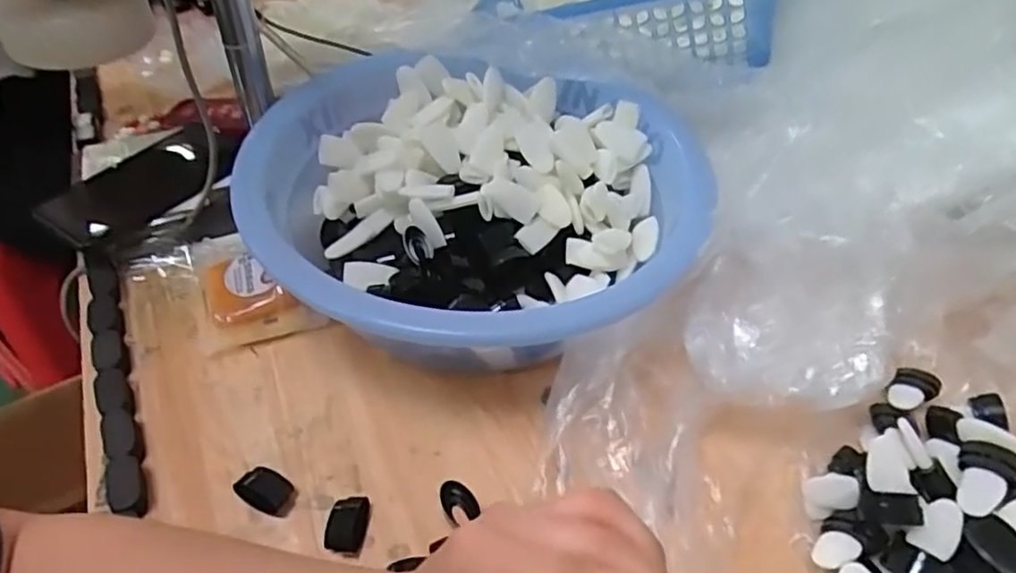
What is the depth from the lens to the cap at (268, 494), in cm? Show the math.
Opposite edges: (243, 475), (291, 507)
Physical size parallel to the image plane: about 3.6 cm
Apparent size = sqrt((291 - 243)^2 + (507 - 475)^2) = 58 px
Focal length: about 660 px
Depth = focal length * physical size / apparent size = 660 * 3.6 / 58 = 41.0 cm
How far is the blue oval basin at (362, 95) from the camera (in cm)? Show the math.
Opposite edges: (233, 167), (708, 240)
Physical size parallel to the image plane: about 37.6 cm
Apparent size = sqrt((708 - 233)^2 + (240 - 167)^2) = 481 px
Depth = focal length * physical size / apparent size = 660 * 37.6 / 481 = 51.6 cm
